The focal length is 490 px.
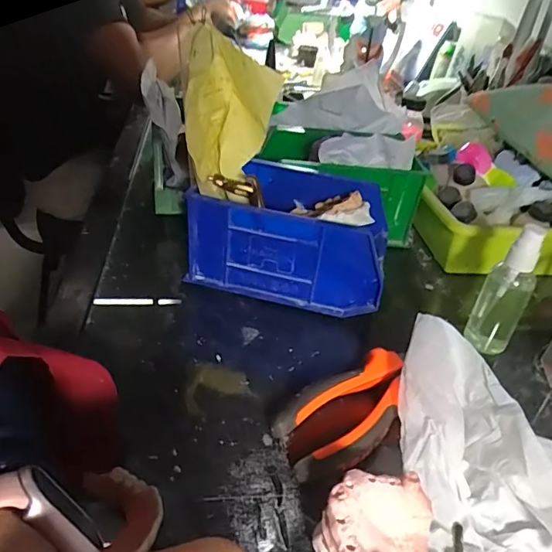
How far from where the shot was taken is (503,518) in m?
0.281

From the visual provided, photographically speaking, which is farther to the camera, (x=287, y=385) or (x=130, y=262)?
(x=130, y=262)

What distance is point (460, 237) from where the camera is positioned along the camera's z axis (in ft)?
1.510

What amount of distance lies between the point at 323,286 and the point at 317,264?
0.078ft

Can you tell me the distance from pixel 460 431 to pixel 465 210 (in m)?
0.239

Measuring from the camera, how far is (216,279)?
0.440 m

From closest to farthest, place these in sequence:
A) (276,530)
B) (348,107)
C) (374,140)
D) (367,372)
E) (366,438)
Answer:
(276,530)
(366,438)
(367,372)
(374,140)
(348,107)

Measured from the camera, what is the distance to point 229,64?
0.388m

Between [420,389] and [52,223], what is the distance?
1.048m

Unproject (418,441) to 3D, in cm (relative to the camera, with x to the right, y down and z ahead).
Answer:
(8.6, 10.0, 29.7)

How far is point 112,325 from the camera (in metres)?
0.402

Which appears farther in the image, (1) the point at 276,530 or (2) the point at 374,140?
(2) the point at 374,140

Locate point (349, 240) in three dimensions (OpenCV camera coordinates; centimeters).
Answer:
(5.8, -2.7, 38.4)

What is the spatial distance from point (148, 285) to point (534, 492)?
0.324 m

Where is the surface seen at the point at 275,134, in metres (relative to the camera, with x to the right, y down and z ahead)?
(0.000, -0.156, 0.544)

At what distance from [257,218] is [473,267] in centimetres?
23.9

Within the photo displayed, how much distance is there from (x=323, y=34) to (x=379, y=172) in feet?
3.173

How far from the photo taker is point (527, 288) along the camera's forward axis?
14.76 inches

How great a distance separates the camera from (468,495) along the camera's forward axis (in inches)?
11.47

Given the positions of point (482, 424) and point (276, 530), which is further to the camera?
point (482, 424)

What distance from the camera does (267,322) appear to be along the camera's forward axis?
410 millimetres

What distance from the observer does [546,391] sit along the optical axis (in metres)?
0.383

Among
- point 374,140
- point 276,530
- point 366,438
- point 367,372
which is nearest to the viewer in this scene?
point 276,530
